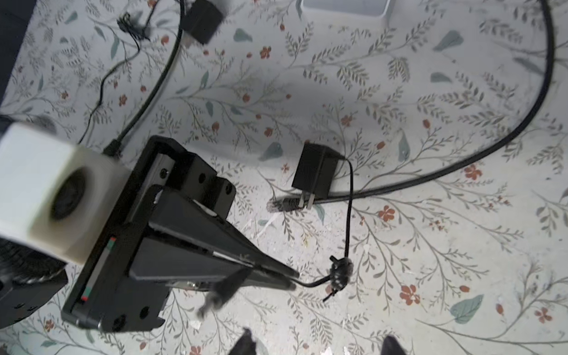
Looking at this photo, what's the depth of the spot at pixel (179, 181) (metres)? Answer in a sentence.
The distance between the camera and the spot at pixel (179, 181) comes out to 0.202 metres.
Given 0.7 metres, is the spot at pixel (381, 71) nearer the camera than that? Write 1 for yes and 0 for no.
1
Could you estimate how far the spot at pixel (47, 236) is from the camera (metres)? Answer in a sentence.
The spot at pixel (47, 236) is at a depth of 0.109 metres.
